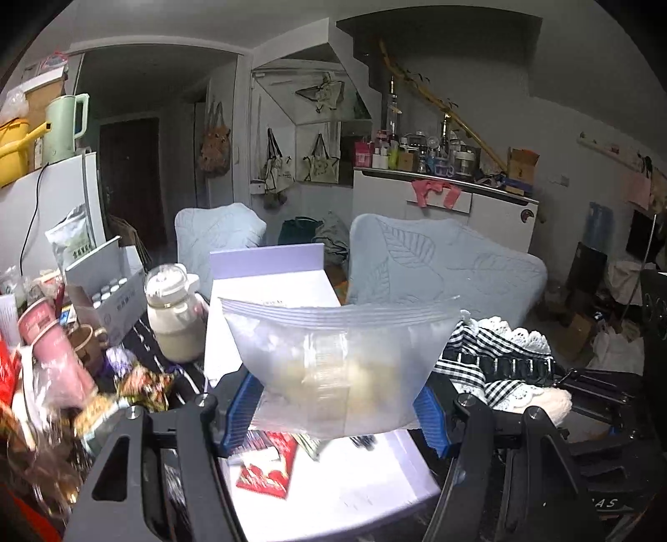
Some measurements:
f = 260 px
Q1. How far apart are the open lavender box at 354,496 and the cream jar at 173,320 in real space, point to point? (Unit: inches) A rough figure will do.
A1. about 14 inches

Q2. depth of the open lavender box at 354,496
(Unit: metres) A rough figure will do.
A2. about 0.21 metres

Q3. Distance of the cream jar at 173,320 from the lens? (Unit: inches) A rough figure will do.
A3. about 13 inches

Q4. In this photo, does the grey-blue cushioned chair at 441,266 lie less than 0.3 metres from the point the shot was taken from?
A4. no

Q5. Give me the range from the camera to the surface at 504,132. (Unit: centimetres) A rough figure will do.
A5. about 123 centimetres

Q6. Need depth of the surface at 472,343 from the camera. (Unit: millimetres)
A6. about 122 millimetres

